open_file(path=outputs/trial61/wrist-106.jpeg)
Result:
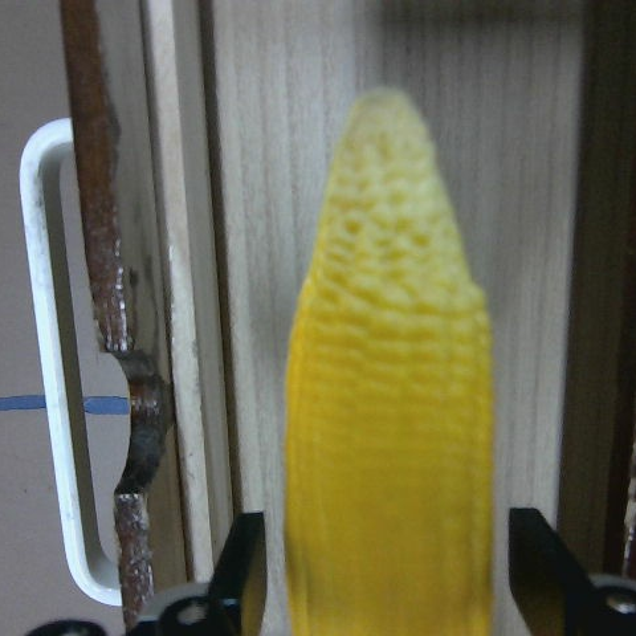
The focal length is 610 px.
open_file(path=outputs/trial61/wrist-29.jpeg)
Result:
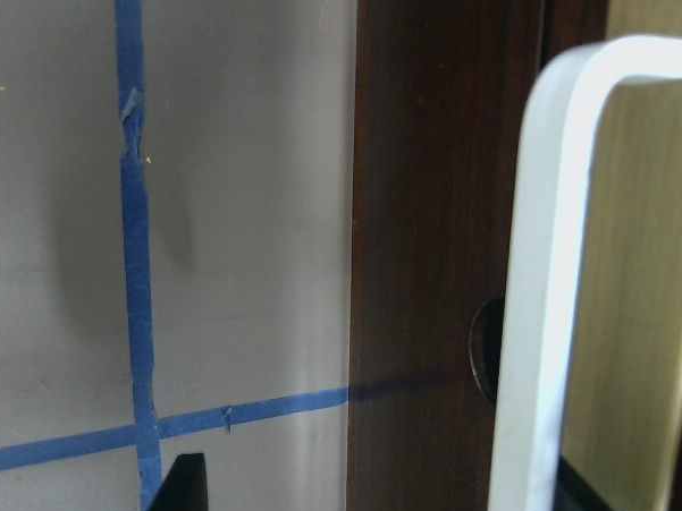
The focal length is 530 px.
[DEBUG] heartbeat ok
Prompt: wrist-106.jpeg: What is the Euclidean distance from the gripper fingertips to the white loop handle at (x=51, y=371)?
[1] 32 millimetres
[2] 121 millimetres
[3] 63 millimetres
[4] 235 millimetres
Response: [2]

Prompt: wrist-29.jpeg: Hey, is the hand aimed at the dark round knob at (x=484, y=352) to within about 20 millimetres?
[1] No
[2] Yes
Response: [1]

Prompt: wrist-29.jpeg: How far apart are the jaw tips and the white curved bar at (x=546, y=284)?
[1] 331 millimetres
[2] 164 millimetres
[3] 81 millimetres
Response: [3]

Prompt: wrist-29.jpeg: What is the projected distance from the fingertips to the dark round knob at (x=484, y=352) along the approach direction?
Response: 18 millimetres

